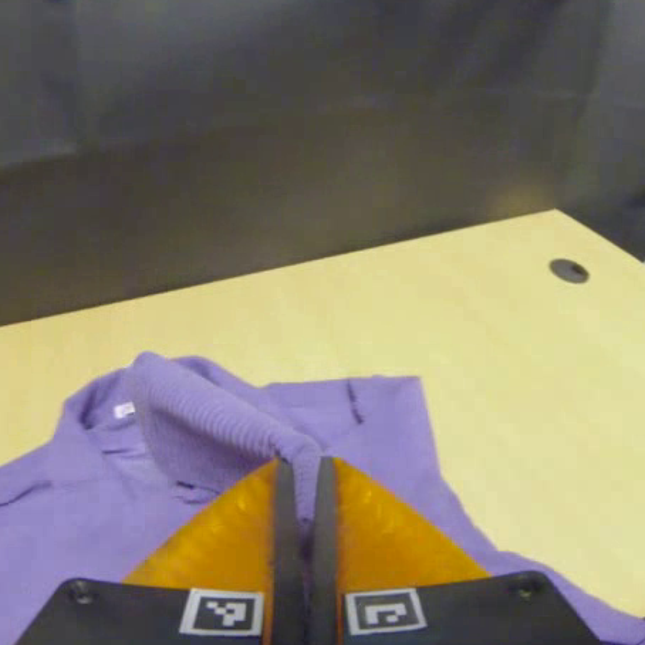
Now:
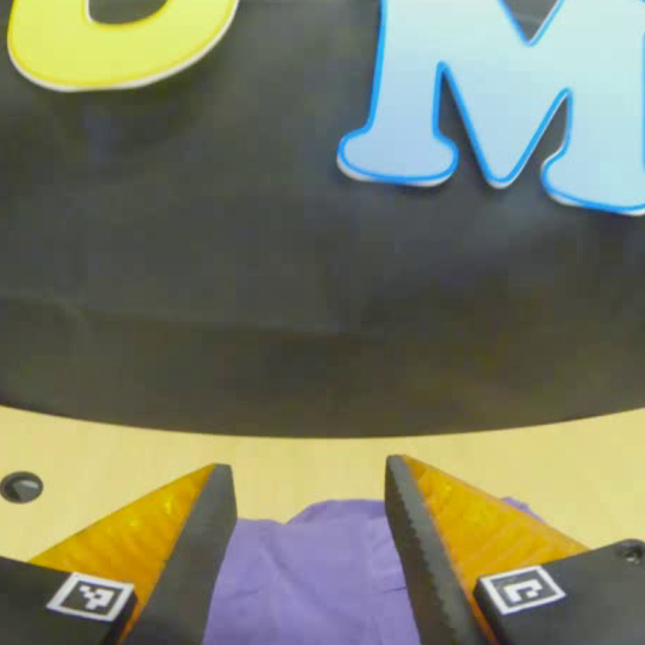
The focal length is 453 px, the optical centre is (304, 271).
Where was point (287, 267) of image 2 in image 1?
[9, 97]
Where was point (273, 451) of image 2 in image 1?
[72, 326]
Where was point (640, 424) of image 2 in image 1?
[515, 227]
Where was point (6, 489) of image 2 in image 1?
out of view
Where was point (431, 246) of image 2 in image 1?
[162, 33]
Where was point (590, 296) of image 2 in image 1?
[393, 70]
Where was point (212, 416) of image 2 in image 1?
out of view
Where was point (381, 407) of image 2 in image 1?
[171, 244]
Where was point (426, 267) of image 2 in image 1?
[164, 58]
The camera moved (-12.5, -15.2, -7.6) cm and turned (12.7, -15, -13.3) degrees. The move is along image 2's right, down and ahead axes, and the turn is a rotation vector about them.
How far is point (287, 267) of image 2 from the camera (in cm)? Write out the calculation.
Match in image 1: (9, 97)
Lens distortion: too large to triangulate
Estimated depth ≈ 52.2 cm
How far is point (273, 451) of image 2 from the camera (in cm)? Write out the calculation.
Match in image 1: (72, 326)
Lens distortion: too large to triangulate
Estimated depth ≈ 57.3 cm
